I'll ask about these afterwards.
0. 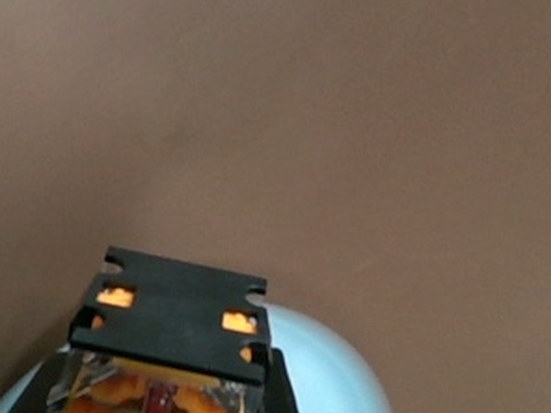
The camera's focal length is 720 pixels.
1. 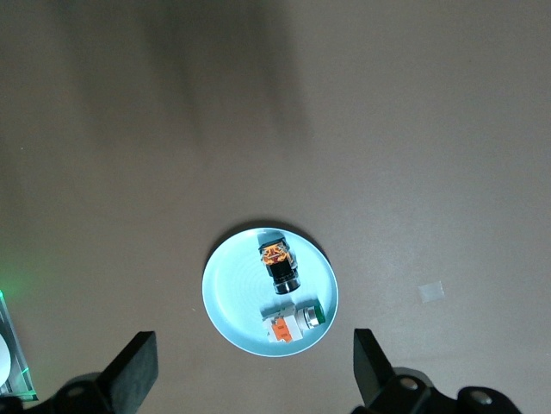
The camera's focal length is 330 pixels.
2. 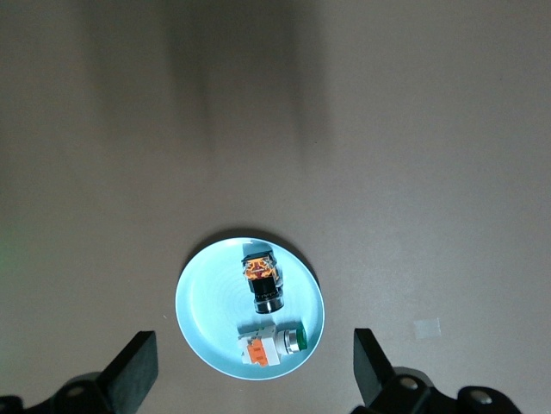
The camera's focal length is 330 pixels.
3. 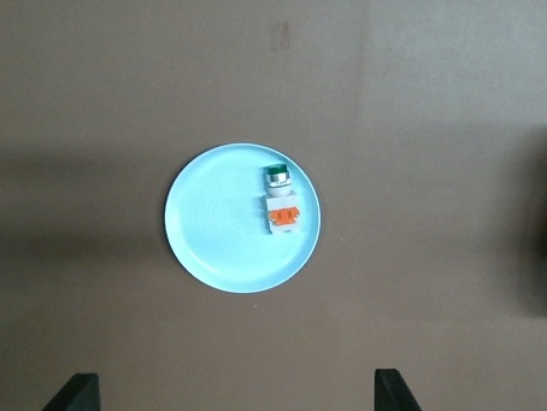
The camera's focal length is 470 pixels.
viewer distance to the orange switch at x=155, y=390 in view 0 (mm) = 124
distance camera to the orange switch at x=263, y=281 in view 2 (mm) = 380
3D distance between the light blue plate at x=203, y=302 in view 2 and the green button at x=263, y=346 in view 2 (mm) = 93
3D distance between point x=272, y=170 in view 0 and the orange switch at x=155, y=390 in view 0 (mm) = 181
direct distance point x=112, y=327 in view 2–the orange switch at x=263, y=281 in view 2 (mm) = 238
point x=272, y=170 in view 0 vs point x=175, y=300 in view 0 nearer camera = point x=175, y=300 in view 0
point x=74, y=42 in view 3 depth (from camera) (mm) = 514
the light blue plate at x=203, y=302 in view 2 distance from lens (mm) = 422
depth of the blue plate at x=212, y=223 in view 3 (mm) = 566
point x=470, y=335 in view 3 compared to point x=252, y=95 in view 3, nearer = point x=252, y=95 in view 3
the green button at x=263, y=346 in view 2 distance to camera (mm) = 394
